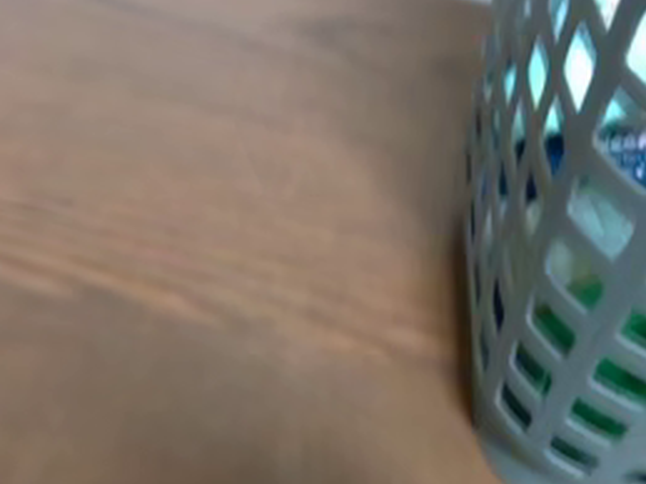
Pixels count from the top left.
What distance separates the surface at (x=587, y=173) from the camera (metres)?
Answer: 0.197 m
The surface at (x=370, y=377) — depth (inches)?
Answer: 13.0 in
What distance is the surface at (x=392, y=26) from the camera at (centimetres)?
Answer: 54.1 cm
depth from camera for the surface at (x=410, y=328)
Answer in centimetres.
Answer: 35.4 cm
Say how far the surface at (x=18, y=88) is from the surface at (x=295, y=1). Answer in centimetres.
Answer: 19.3 cm
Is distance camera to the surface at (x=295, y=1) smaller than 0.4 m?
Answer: Nope
